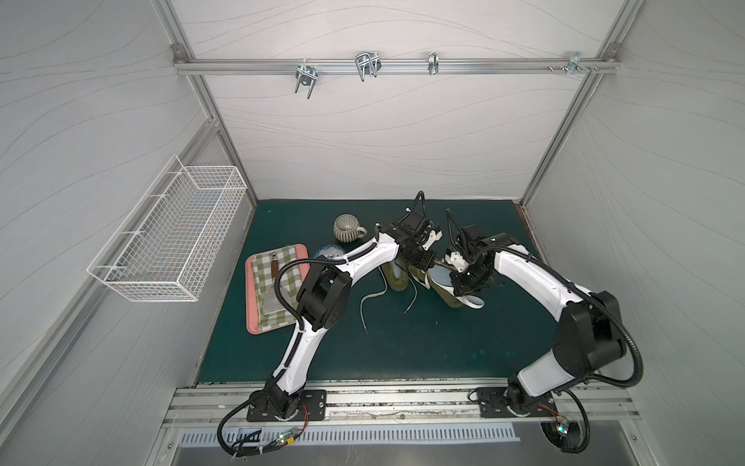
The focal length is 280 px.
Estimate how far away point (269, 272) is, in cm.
99.1
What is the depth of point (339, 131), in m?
1.017
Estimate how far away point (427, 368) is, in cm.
82.9
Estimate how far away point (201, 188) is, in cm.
82.4
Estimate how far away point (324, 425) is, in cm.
73.0
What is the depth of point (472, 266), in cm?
72.4
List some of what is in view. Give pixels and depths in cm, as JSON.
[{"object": "striped ceramic mug", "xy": [347, 227], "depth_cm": 114.2}, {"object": "blue floral ceramic bowl", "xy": [328, 250], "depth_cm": 103.1}, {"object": "metal bracket with screws", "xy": [575, 63], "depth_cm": 78.2}, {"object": "aluminium top rail", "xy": [533, 64], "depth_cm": 82.3}, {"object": "white wire basket", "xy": [168, 249], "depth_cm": 69.2}, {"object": "aluminium base rail", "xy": [185, 408], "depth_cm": 76.0}]
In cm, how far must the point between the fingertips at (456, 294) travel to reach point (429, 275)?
10.1
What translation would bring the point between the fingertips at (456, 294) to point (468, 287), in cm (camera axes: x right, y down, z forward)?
0.9, -4.2, -9.6
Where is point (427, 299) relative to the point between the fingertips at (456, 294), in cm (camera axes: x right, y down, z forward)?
-7.3, 3.3, 7.5
